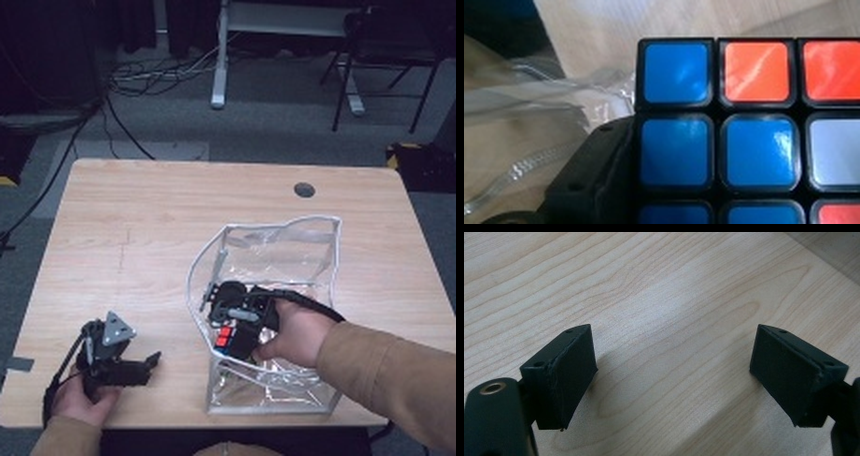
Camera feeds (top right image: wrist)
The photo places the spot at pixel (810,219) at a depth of 3 inches.
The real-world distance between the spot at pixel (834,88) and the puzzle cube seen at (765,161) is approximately 1 inch.
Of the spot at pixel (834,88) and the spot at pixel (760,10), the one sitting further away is the spot at pixel (760,10).
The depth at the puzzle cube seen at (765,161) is 3 inches.
